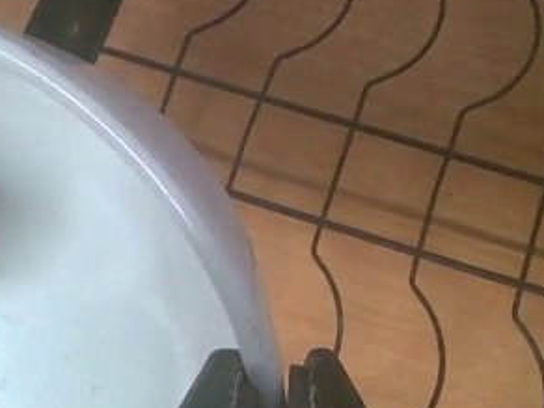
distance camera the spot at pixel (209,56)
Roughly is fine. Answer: approx. 0.30 meters
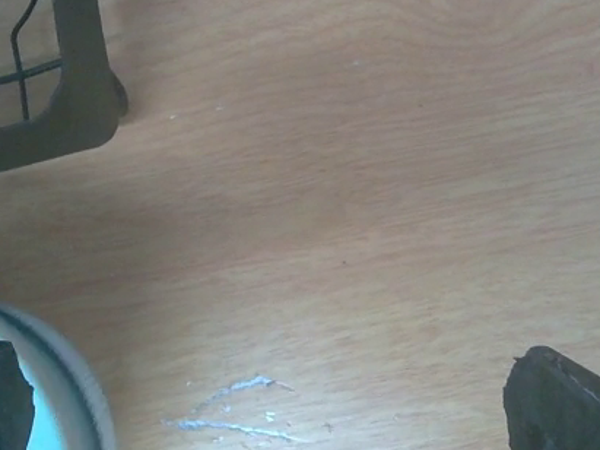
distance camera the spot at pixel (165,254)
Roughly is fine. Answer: approx. 0.23 meters
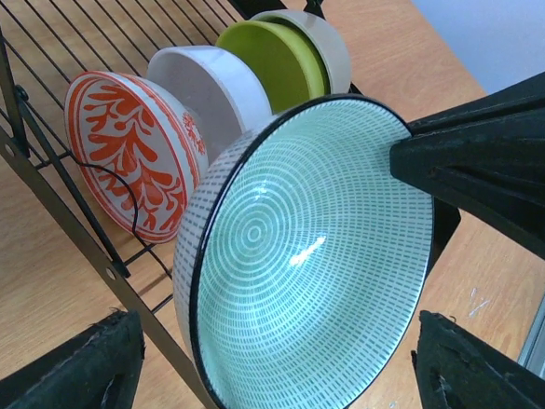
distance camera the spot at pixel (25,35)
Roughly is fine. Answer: approx. 0.31 meters
